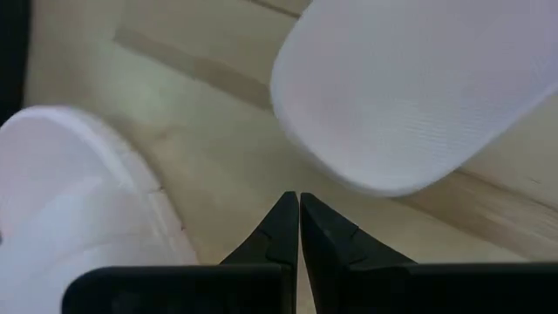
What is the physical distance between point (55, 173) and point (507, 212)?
8.06 inches

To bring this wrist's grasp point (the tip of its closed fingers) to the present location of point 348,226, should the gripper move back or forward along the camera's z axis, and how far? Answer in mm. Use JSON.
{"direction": "back", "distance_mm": 32}

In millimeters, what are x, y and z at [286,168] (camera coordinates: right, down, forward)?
(4, 5, 137)

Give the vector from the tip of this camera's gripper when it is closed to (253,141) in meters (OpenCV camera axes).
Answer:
(-0.023, -0.026, 0.031)

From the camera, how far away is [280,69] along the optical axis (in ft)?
0.348

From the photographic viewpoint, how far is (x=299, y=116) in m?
0.105

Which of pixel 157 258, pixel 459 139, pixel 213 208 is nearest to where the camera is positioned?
pixel 459 139

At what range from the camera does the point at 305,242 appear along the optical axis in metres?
0.093

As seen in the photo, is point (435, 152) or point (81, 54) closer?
point (435, 152)

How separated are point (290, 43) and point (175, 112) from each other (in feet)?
0.247

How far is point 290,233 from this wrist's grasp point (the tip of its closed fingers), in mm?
37

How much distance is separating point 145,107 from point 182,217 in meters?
0.063

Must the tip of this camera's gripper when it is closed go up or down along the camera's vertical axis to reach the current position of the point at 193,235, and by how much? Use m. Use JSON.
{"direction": "down", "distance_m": 0.023}

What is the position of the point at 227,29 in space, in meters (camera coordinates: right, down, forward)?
(-0.025, -0.063, 0.138)

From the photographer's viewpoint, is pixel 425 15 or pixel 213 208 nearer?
pixel 425 15

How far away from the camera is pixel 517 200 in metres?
0.115

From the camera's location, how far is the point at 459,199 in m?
0.120

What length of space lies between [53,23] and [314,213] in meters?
0.188

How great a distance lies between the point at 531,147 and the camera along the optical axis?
0.112m

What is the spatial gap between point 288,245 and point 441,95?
3.05 inches

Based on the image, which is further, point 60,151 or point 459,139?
point 60,151

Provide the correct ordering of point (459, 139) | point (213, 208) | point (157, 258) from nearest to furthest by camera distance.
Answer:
1. point (459, 139)
2. point (157, 258)
3. point (213, 208)

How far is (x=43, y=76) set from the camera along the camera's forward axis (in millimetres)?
170

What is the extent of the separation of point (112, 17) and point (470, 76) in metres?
0.173

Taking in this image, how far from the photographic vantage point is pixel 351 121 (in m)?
0.105

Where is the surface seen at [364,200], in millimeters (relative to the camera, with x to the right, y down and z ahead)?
(39, 19, 130)

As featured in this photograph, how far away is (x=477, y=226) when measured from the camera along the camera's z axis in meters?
0.119
